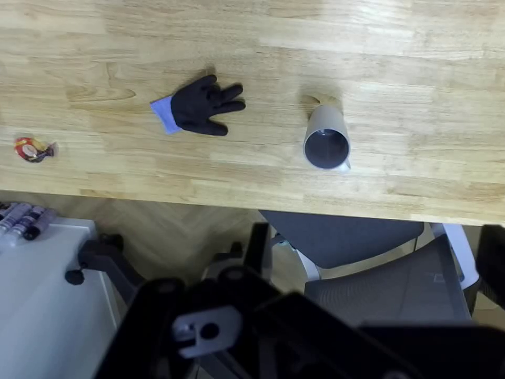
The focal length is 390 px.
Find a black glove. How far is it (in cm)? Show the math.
Location: (203, 108)
Edge pixels: (172, 96), (238, 110)
Span in pixels = √((238 - 172)² + (110 - 96)²) = 67 px
Physical span ≈ 13.3 cm
Depth = focal length · physical span / span in pixels = 390 · 13.3 / 67 = 77.4 cm
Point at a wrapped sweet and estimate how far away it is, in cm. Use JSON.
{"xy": [33, 149], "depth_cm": 85.5}
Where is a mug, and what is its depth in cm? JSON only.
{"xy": [329, 140], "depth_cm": 78.6}
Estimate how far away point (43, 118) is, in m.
0.819
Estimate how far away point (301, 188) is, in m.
0.886
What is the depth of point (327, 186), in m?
0.879
